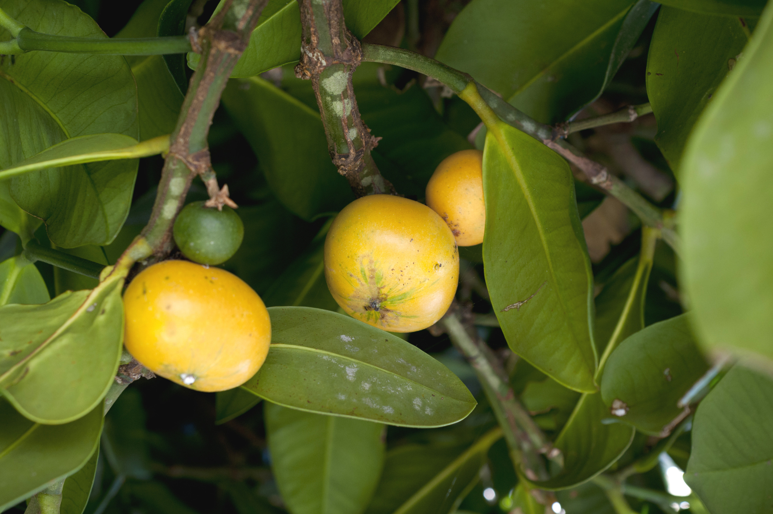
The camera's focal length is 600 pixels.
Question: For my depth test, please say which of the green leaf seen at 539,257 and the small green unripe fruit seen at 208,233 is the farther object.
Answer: The green leaf.

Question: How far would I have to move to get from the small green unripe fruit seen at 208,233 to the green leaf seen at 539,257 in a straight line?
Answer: Around 3.9 inches.

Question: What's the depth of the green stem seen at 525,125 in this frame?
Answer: Around 7.8 inches.

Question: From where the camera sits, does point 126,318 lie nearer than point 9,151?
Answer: Yes.

